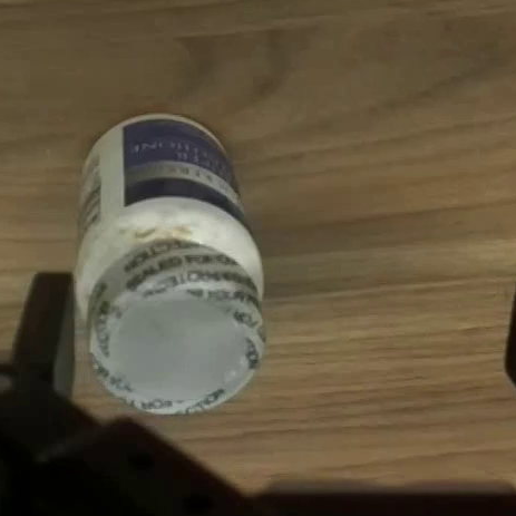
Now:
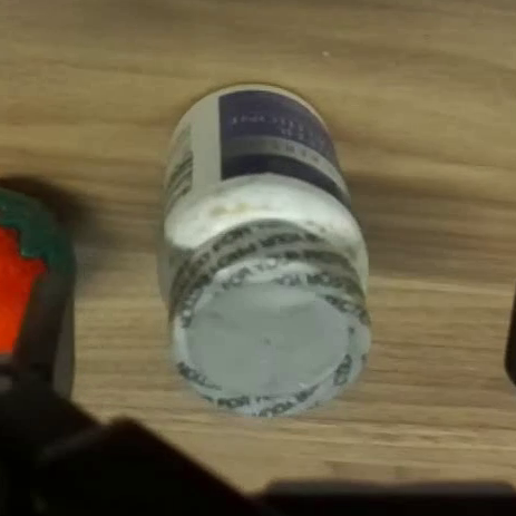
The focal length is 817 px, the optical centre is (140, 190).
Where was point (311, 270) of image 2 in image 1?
moved
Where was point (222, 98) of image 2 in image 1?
moved
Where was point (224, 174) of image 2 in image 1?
moved
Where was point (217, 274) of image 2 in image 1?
moved
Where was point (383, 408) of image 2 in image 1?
out of view
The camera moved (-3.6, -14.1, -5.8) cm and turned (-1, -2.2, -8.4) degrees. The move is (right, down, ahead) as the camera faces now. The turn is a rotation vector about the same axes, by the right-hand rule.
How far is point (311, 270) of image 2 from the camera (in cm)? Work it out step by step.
Same point in image 1: it moved, so can't triangulate
Estimated depth ≈ 15.6 cm
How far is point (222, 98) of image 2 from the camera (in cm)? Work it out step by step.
Same point in image 1: it moved, so can't triangulate
Estimated depth ≈ 21.5 cm
